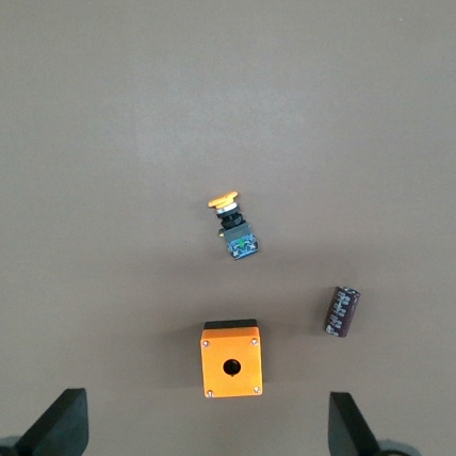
Operator: Is the gap between the fingertips and the orange box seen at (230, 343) smaller than 60 cm? (yes/no)
Robot: Yes
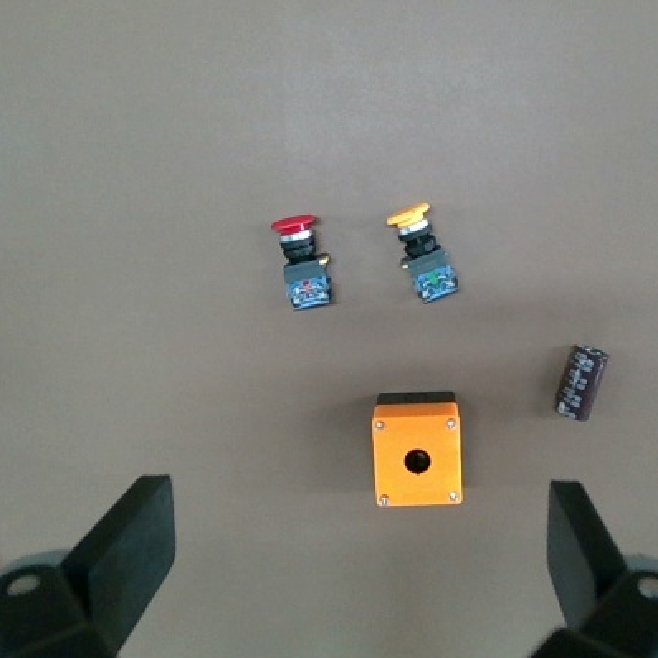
Operator: Is the gap between the fingertips and the red button seen at (296, 224) smaller than 20 cm? (yes/no)
Robot: No
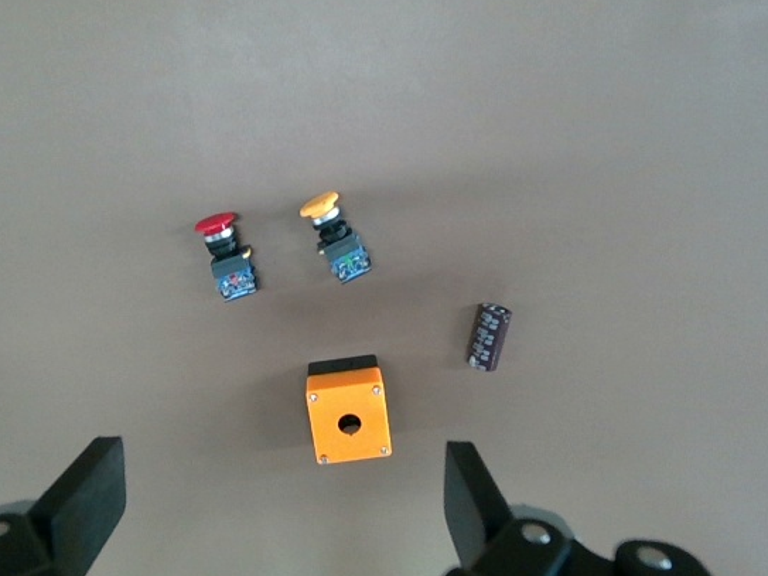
Operator: Is the gap between the fingertips and the yellow-capped button seen at (320, 204) smaller than 66 cm? (yes/no)
Robot: Yes
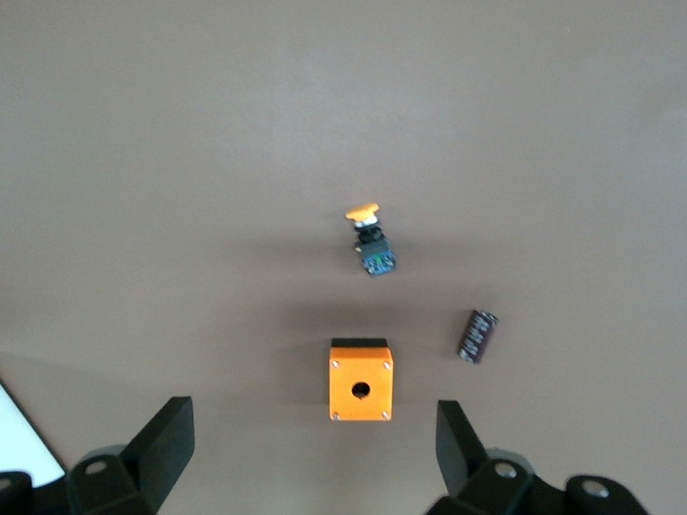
Operator: Is the gap between the fingertips and the orange box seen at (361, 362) smaller than 20 cm? (yes/no)
Robot: No
